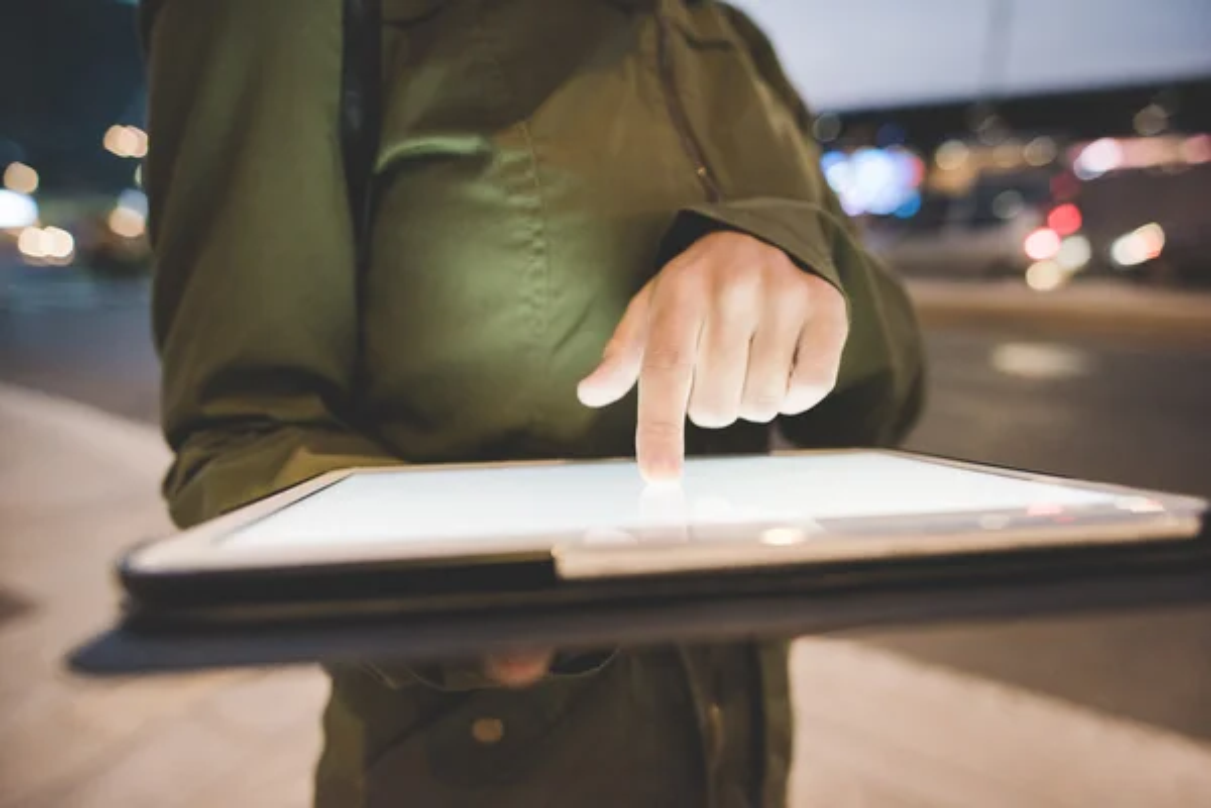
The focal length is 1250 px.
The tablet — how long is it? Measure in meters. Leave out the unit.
0.225
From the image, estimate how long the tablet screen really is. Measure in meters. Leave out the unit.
0.206
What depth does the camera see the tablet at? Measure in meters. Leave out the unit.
0.270
